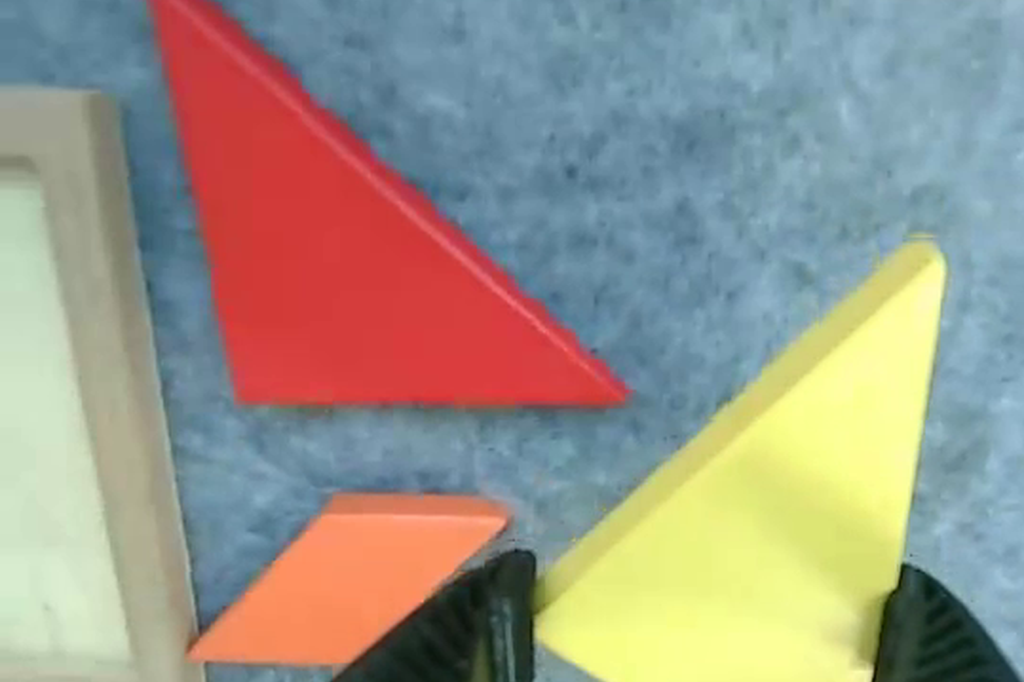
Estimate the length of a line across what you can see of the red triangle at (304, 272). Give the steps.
Physical size ≈ 4.3 cm
Edge pixels: (228, 355), (395, 175)
Size in the image = √((395 - 228)² + (355 - 175)²) = 246 px
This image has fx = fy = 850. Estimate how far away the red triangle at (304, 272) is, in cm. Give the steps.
Distance from the camera = focal length × physical size / size in the image = 850 × 4.3 / 246 = 14.9 cm
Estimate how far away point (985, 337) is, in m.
0.149
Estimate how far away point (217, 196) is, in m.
0.136
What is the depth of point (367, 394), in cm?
14.8
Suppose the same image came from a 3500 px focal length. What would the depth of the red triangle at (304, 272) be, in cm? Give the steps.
Distance from the camera = focal length × physical size / size in the image = 3500 × 4.3 / 246 = 61.2 cm
